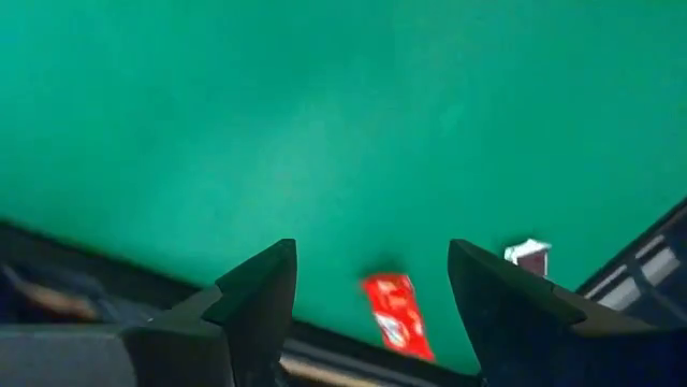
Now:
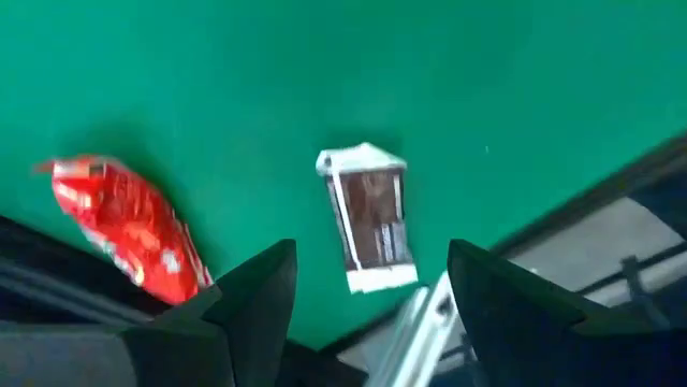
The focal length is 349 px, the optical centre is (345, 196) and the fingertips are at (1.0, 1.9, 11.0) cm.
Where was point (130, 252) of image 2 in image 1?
[403, 324]
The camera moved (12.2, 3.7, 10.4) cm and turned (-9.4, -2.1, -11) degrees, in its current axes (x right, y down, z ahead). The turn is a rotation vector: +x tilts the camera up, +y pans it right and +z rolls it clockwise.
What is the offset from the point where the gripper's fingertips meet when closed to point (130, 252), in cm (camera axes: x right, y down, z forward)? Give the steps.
Match in image 1: (403, 324)
Lens distortion: small
Corrected for the turn = (403, 324) rotated by (9.4, 2.1, 11) degrees = (394, 272)
Disparity in x = 394 − 130 = 264 px
Pixels from centre = 394 − 345 = 49 px
Depth = (focal length × move right − pixels from centre × move ahead) / disparity = (349 × 12.2 − 49 × 10.4) / 264 = (4257.8 − 509.6) / 264 = 3748.2 / 264 = 14.2 cm
Right of the camera ≈ -8.9 cm
Down from the camera ≈ 2.3 cm
From the fingertips = (right, down, depth) − fingertips = (-8.9, 2.3, 14.2) − (1.0, 1.9, 11.0) = (-9.9, 0.4, 3.2) cm
Would closing now pinch that exact spot? no
